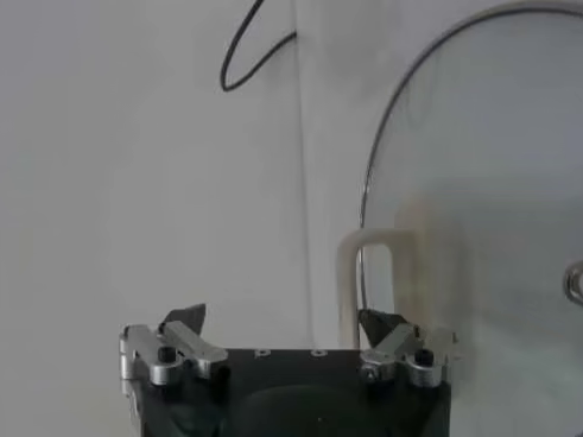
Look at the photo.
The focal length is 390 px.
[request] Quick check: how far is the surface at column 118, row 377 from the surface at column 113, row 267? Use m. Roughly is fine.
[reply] About 0.16 meters
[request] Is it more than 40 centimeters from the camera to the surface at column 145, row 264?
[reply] Yes
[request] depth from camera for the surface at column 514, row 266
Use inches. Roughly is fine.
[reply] About 7 inches
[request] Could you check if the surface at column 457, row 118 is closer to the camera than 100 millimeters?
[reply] No
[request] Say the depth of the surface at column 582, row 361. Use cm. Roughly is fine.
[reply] About 15 centimeters
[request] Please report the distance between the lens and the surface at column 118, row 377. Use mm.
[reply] About 546 millimeters
